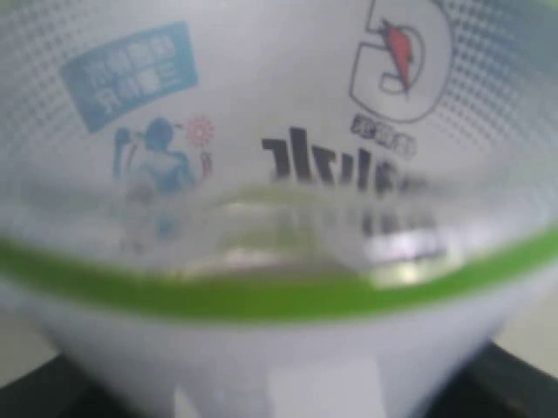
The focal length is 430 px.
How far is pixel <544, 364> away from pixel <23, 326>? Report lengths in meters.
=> I get 0.242 meters.
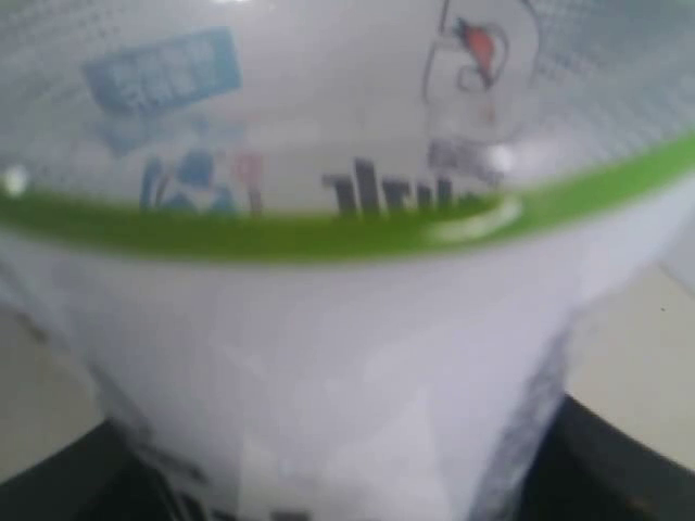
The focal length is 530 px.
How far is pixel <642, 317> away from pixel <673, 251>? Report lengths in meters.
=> I get 0.059 meters.
